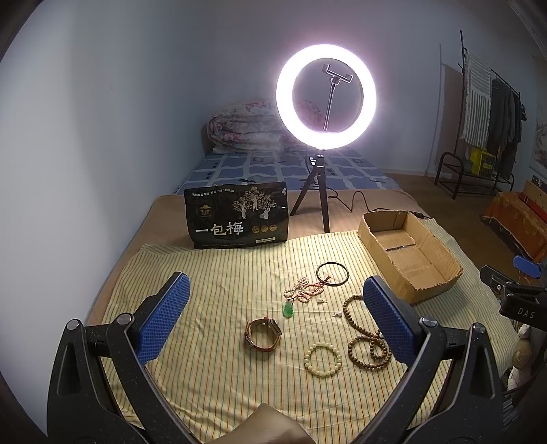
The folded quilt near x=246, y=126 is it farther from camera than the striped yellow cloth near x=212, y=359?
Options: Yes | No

Yes

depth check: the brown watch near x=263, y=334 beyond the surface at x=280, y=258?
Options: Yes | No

No

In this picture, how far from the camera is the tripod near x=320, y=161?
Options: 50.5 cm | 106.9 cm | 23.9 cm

50.5 cm

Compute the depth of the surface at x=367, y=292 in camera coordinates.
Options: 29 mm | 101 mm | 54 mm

101 mm

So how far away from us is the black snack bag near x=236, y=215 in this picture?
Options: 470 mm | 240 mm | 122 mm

470 mm

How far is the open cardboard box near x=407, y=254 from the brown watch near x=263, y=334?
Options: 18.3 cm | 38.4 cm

38.4 cm

